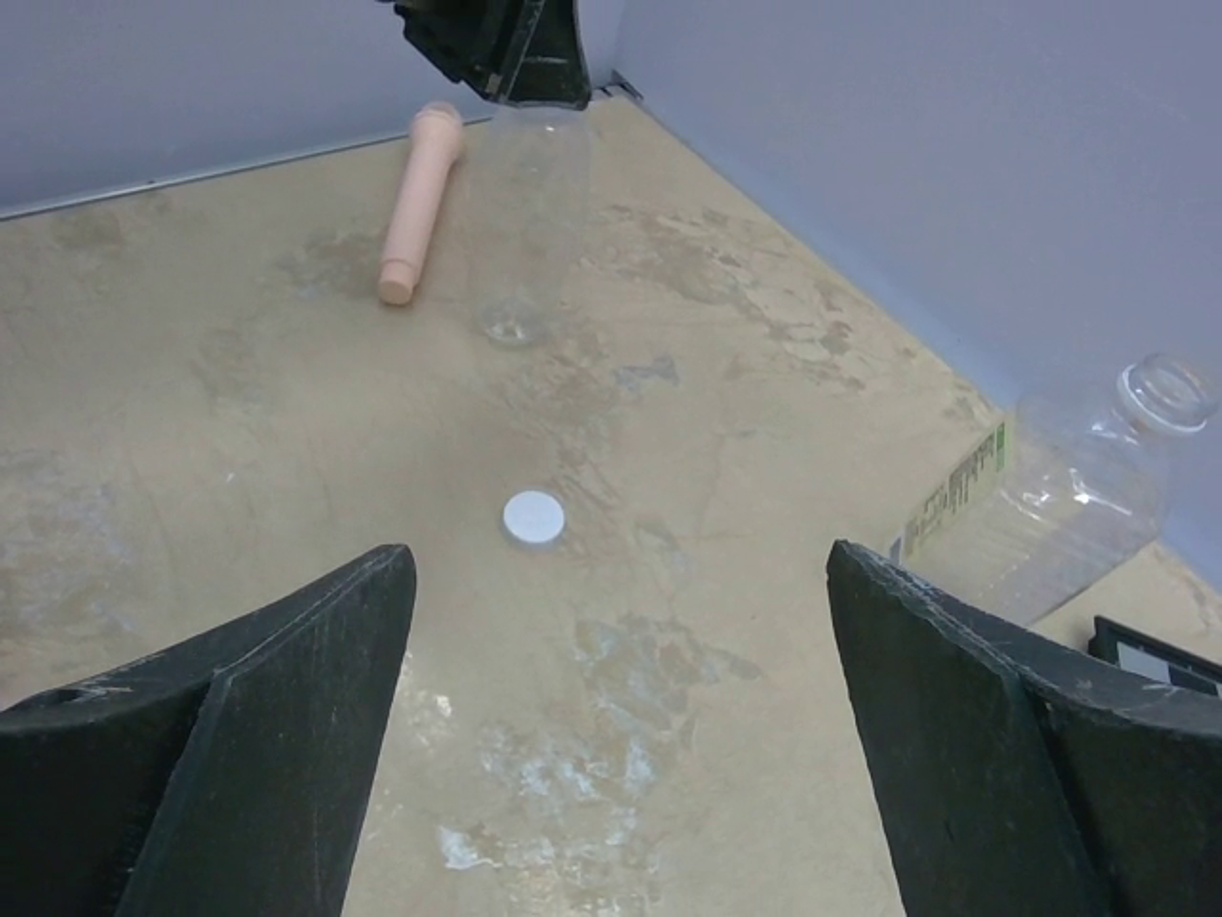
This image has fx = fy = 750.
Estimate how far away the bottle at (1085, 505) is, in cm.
35.7
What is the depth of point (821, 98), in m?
0.707
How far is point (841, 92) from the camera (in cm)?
69.1
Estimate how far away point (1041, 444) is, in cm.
37.1
